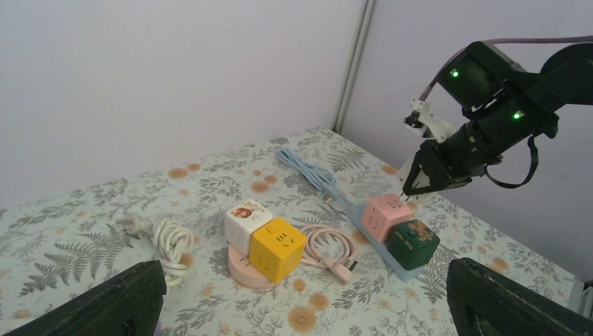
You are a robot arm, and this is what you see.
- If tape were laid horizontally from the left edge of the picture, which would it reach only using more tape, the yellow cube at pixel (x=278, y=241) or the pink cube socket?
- the pink cube socket
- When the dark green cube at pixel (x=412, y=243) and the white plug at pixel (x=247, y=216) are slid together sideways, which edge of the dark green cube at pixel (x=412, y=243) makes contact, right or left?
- left
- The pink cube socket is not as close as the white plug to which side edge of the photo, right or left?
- left
